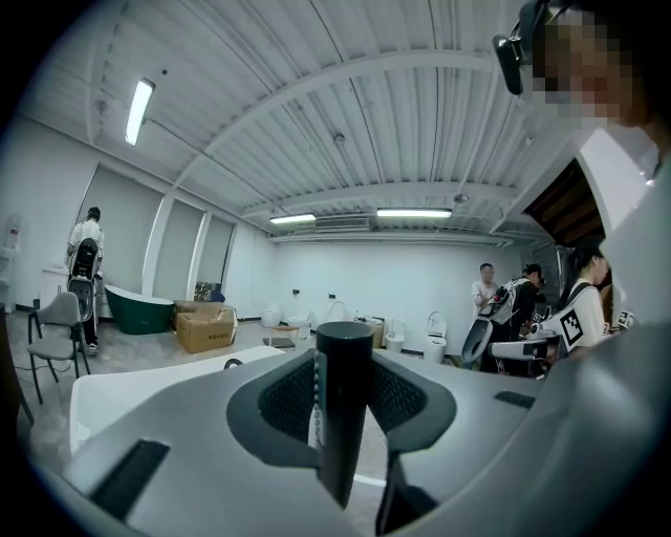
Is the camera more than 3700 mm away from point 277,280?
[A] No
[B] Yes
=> [B] Yes
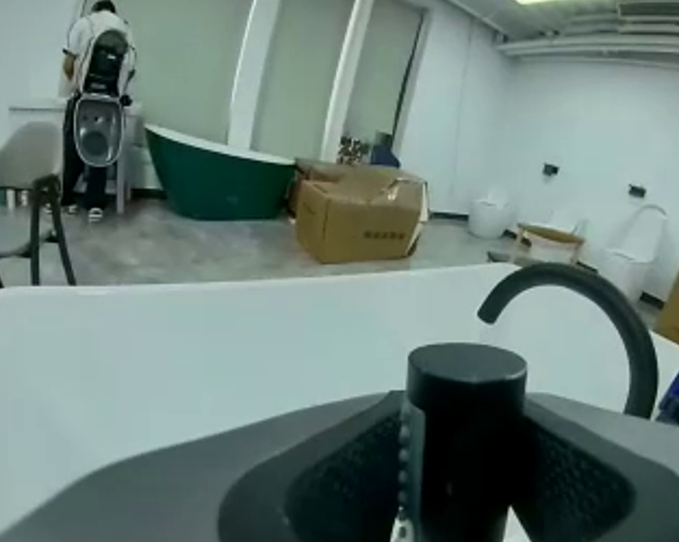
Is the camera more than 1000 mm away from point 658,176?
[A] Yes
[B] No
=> [A] Yes
